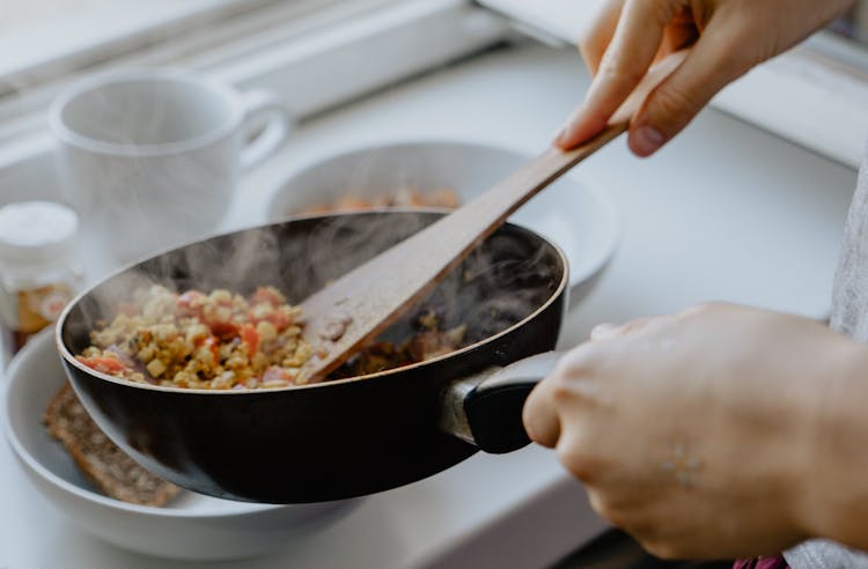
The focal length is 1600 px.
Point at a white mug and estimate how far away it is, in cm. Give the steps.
Pixel: (157, 153)
Endpoints: (65, 180), (287, 118)
Span in the image = √((287 − 65)² + (180 − 118)²) = 230 px
Physical span ≈ 12.3 cm
Depth = focal length × physical span ÷ span in the image = 1600 × 12.3 ÷ 230 = 85.6 cm
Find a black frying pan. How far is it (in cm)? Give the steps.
Pixel: (338, 409)
Endpoints: (85, 406), (557, 330)
Span in the image = √((557 − 85)² + (406 − 330)²) = 478 px
Physical span ≈ 18.7 cm
Depth = focal length × physical span ÷ span in the image = 1600 × 18.7 ÷ 478 = 62.6 cm
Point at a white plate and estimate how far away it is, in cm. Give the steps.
Pixel: (468, 179)
Endpoints: (294, 172), (617, 224)
Span in the image = √((617 − 294)² + (224 − 172)²) = 327 px
Physical span ≈ 18.5 cm
Depth = focal length × physical span ÷ span in the image = 1600 × 18.5 ÷ 327 = 90.5 cm
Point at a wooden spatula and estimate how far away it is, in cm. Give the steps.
Pixel: (436, 250)
Endpoints: (298, 382), (683, 56)
Span in the image = √((683 − 298)² + (382 − 56)²) = 504 px
Physical span ≈ 22.3 cm
Depth = focal length × physical span ÷ span in the image = 1600 × 22.3 ÷ 504 = 70.8 cm
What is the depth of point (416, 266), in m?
0.699
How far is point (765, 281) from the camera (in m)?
0.879
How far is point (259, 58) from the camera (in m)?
1.010
